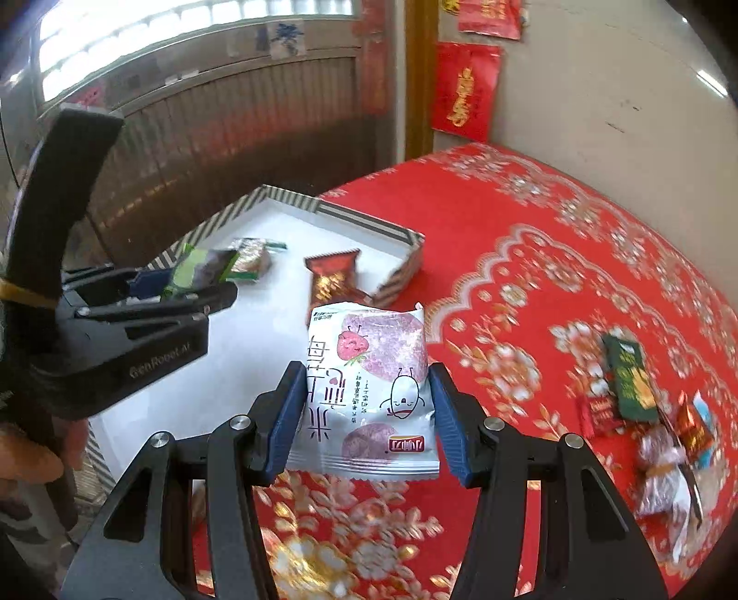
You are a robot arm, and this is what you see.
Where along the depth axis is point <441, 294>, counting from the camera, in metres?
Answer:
0.245 m.
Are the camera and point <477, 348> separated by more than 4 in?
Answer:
Yes.
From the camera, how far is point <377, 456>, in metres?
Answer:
0.095 m.
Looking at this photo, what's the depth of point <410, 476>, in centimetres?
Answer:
9.1 cm.
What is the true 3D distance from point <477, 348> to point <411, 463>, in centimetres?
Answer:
13.7 cm.
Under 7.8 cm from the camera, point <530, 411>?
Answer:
No.
